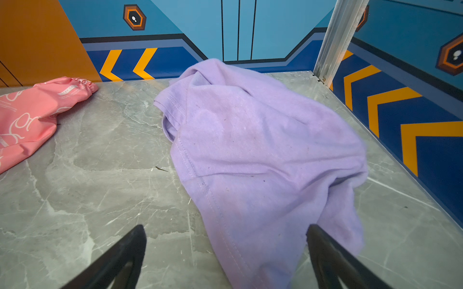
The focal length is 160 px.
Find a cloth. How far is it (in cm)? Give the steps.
Location: (269, 158)
Edge pixels: (191, 199), (348, 125)
Size in the image = sqrt((348 - 191)^2 + (199 - 125)^2) = 174 px
True size ≈ 20.0 cm
Distance = focal length * true size / size in the image = 160 * 20.0 / 174 = 18.4 cm
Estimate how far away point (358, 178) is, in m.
0.174
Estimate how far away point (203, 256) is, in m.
0.155
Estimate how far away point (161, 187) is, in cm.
20.3
